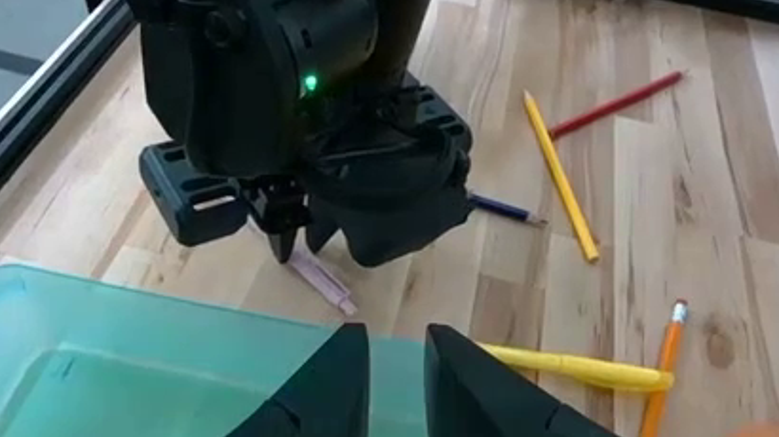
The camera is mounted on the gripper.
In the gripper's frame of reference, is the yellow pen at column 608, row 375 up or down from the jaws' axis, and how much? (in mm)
The gripper's vertical error to the yellow pen at column 608, row 375, expressed in its own frame, is 129 millimetres down.
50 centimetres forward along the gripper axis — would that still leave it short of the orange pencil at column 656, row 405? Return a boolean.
false
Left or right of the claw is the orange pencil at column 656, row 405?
Right for the orange pencil at column 656, row 405.
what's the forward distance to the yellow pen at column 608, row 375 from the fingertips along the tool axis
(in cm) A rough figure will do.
Around 20 centimetres forward.
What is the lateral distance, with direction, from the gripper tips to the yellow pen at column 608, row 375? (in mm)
It comes to 134 millimetres right.
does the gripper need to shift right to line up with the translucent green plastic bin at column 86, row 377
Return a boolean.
false
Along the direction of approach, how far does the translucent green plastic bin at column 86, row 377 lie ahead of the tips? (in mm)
192 millimetres.
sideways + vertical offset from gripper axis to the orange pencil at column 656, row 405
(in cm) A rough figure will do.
The gripper should go 16 centimetres right and 15 centimetres down.
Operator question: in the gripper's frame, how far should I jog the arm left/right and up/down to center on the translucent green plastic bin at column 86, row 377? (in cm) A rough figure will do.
You'd move 15 centimetres left and 12 centimetres down.
